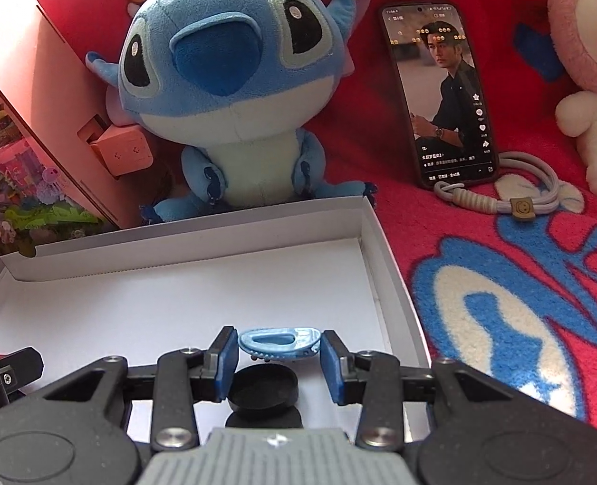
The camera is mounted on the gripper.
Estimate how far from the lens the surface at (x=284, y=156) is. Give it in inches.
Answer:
9 in
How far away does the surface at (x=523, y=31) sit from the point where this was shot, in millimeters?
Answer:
258 mm
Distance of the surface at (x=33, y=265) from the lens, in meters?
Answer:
0.23 m
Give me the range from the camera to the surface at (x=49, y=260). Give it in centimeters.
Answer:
23 cm
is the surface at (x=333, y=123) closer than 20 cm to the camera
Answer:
No
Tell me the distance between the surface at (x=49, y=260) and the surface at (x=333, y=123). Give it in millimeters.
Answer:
258 mm
